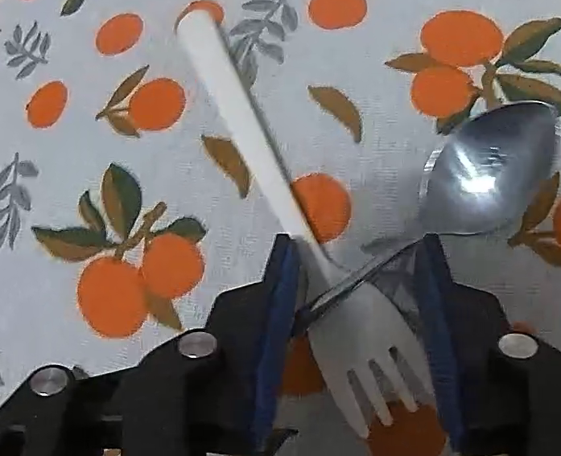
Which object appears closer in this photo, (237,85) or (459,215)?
(459,215)

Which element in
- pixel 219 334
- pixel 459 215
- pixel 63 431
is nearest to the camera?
pixel 63 431

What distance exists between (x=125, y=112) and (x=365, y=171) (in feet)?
0.285

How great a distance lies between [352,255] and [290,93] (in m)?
0.056

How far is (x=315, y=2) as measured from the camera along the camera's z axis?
0.531ft

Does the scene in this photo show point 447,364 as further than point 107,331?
No

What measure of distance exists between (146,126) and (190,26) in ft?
0.140

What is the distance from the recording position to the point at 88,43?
18.1 centimetres

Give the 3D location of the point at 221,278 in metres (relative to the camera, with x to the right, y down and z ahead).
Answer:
(-0.017, 0.015, 0.140)

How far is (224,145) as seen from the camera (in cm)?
15.2

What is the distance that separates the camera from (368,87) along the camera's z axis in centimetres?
14.8

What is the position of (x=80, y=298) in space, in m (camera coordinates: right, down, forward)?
(-0.064, 0.024, 0.149)

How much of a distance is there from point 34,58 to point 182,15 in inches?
2.83

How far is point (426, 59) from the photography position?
0.146 metres

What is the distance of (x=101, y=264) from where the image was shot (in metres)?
0.150

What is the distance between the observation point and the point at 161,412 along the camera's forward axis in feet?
0.229

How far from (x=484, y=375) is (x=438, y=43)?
0.368ft

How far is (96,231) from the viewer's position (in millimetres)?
154

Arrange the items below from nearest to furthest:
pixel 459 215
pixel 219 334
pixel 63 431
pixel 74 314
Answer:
pixel 63 431
pixel 219 334
pixel 459 215
pixel 74 314

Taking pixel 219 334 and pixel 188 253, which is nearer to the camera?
pixel 219 334

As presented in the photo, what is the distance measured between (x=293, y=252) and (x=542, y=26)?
4.44 inches

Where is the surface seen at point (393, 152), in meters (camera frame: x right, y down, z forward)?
(0.032, -0.022, 0.140)

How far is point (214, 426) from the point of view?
0.240ft
